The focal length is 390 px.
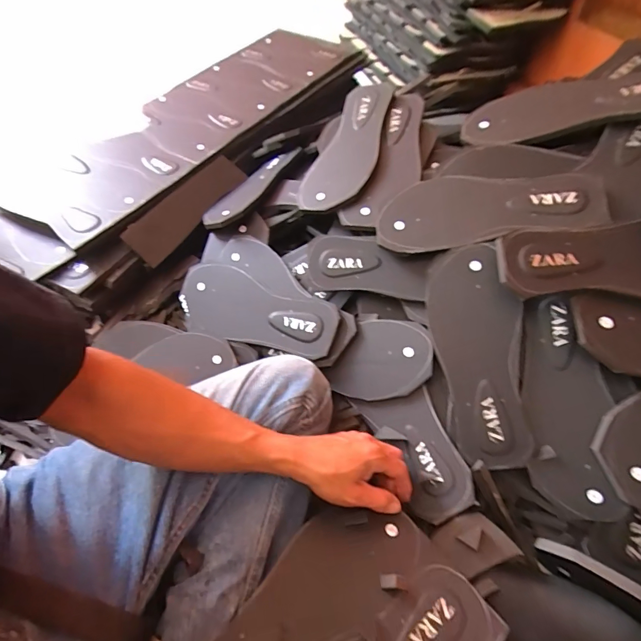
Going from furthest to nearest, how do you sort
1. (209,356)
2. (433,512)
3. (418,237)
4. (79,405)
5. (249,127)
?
(249,127) > (209,356) > (418,237) > (433,512) > (79,405)

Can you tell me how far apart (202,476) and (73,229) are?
0.446m

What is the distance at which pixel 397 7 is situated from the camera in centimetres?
93.8

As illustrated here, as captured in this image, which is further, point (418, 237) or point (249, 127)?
point (249, 127)

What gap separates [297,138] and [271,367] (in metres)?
0.465

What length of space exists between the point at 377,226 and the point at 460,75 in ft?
2.129

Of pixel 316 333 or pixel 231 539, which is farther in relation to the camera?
pixel 316 333

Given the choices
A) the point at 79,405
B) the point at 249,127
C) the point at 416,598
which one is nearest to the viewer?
the point at 79,405

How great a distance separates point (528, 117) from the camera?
1.746 feet

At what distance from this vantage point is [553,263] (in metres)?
0.405

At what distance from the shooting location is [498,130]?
539mm

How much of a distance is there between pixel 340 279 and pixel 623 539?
416mm

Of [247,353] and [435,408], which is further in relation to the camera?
[247,353]

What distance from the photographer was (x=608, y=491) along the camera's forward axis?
39.6cm

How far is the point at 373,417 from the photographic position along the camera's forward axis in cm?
49.3

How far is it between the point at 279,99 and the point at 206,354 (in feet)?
1.854

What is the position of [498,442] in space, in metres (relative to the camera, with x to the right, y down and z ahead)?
(0.193, 0.133, 0.429)

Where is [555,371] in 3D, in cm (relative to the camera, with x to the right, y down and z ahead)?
(25.7, 5.5, 43.1)

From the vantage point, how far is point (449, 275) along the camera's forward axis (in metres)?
0.471

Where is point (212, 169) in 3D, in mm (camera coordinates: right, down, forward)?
(-192, -267, 698)

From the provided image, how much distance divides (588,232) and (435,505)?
33.3 centimetres

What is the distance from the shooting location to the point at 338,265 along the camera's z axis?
0.526m

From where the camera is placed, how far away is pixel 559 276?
15.83 inches
